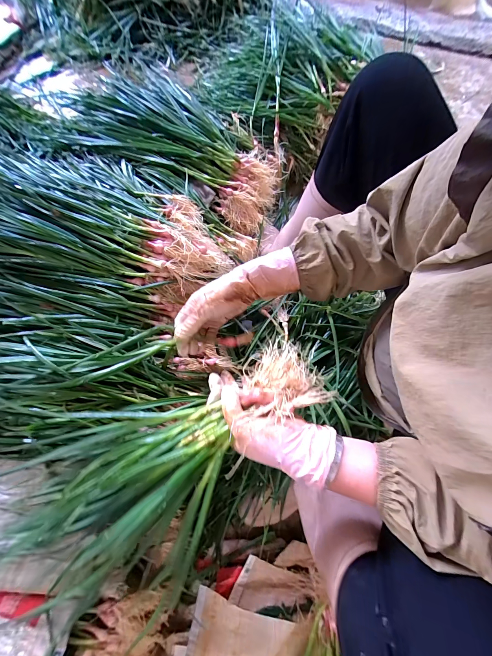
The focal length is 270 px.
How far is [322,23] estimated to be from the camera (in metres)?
0.778

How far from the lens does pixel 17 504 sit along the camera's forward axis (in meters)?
0.438

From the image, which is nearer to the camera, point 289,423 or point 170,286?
point 289,423

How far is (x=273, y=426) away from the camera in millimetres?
310

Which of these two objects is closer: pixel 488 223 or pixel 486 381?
pixel 488 223

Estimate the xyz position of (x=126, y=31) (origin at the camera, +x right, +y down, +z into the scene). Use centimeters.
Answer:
(-44.1, -109.8, 100.9)

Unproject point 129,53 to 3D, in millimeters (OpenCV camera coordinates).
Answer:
(-433, -1016, 1010)

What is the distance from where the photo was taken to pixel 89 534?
0.375 m

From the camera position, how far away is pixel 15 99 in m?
0.955

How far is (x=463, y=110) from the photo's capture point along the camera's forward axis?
3.368ft

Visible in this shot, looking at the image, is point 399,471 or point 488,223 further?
point 399,471

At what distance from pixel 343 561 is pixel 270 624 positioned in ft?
0.990

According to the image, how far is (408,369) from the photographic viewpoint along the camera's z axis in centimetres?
24.0

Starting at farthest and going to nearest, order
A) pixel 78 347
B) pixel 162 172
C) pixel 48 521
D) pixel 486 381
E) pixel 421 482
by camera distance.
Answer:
1. pixel 162 172
2. pixel 78 347
3. pixel 48 521
4. pixel 421 482
5. pixel 486 381

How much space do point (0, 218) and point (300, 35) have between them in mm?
882

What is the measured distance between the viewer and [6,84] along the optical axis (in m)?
0.977

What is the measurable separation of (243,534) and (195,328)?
1.563 feet

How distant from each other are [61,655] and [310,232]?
677mm

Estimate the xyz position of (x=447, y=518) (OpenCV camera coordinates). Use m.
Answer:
(0.184, 0.173, 0.248)

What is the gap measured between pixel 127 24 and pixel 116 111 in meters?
0.621

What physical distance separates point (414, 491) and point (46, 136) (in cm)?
103.9

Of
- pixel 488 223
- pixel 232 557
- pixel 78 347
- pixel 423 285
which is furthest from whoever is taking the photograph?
pixel 232 557

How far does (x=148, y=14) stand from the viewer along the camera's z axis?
1.004 metres
